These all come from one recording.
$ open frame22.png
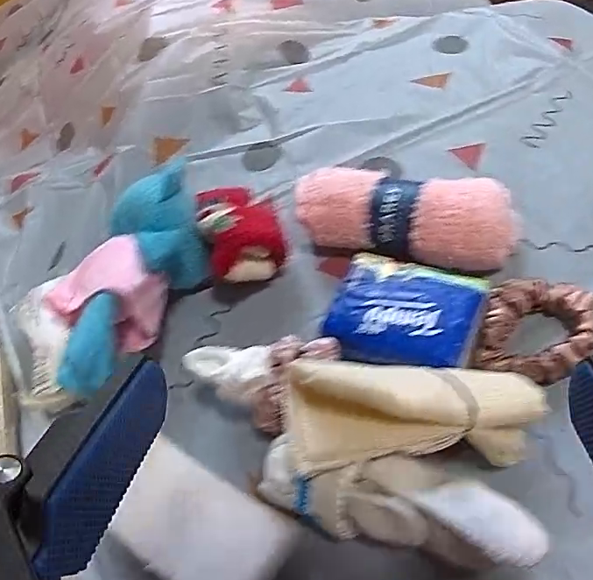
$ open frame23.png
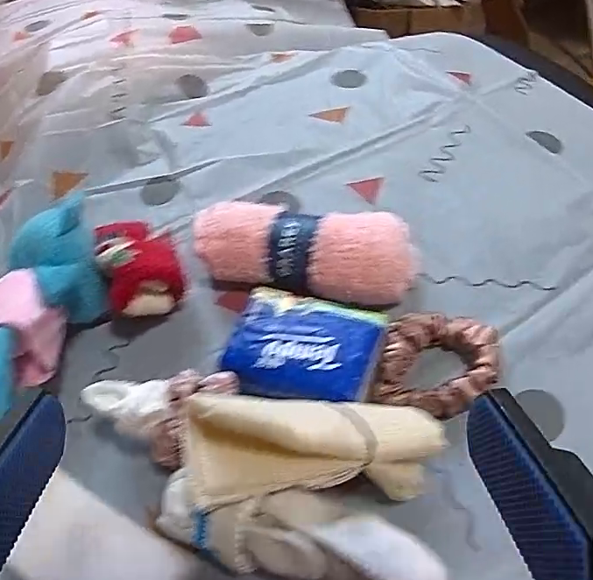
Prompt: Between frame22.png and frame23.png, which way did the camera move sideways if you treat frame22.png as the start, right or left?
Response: Right

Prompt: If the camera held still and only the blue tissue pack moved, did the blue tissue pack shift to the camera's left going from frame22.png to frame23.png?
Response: Yes

